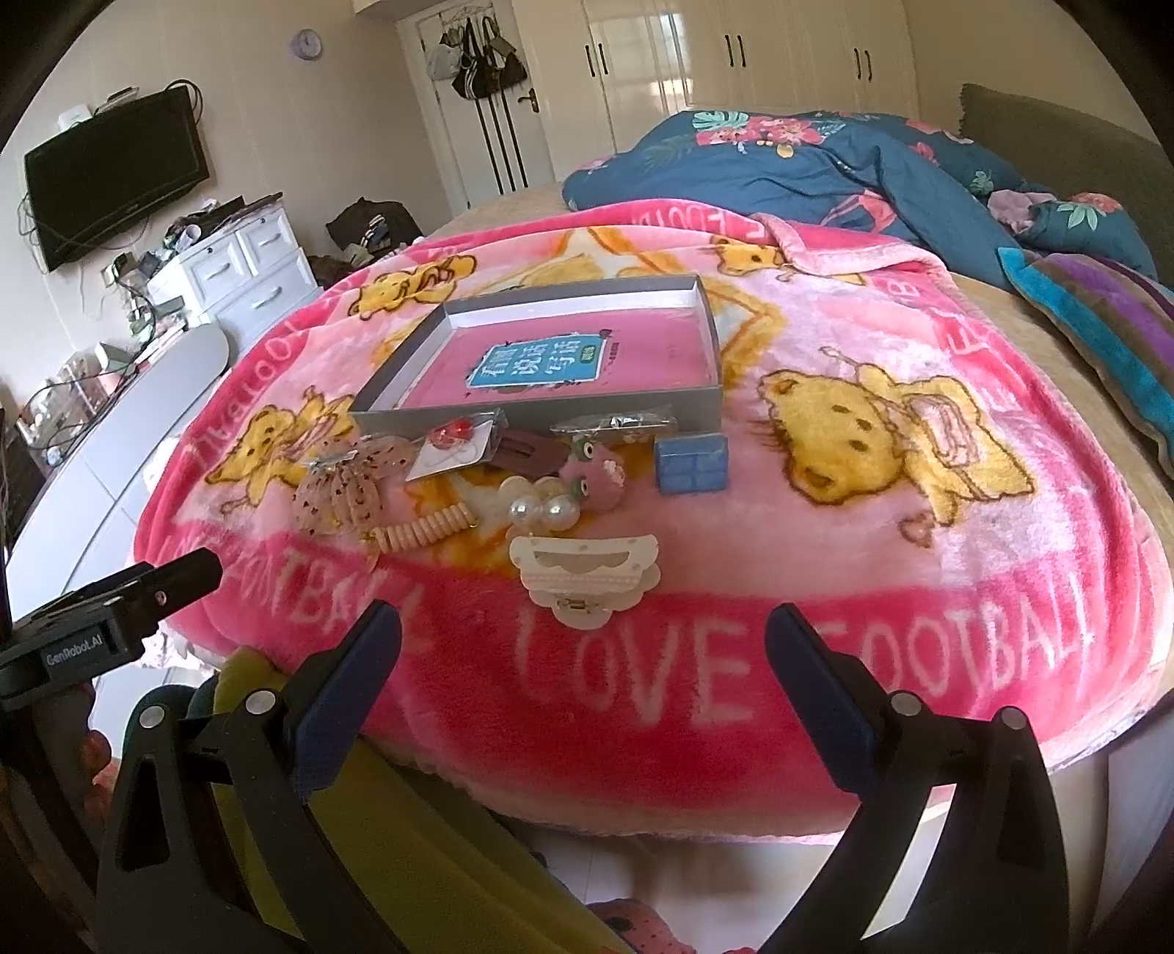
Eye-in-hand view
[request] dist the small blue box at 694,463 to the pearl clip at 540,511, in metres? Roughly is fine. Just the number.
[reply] 0.09
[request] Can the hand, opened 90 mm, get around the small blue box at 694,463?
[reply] yes
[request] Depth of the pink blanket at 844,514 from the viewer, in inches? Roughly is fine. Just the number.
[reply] 9
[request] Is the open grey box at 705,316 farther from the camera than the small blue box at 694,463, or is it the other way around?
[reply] open grey box
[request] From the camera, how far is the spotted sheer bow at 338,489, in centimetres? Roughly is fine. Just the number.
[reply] 28
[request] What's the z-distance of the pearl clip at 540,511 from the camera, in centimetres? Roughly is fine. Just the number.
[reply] 25
